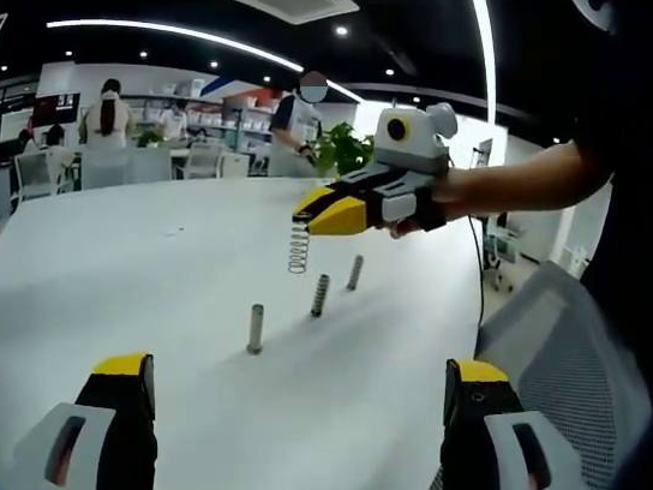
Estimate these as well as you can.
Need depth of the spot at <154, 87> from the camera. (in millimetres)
I'd say 3006 millimetres.
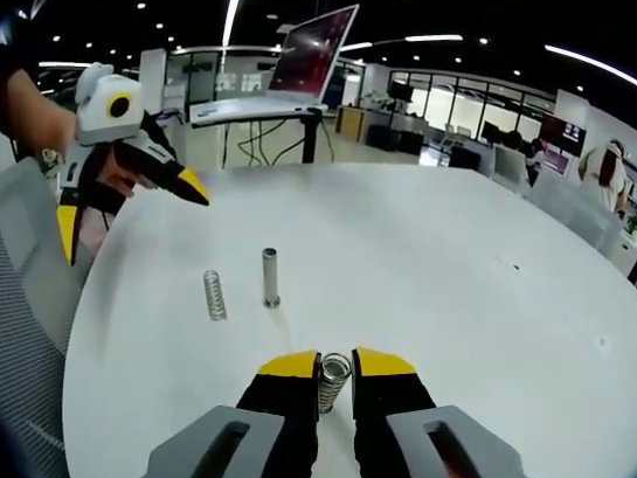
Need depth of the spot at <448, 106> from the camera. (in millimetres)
I'd say 4596 millimetres.
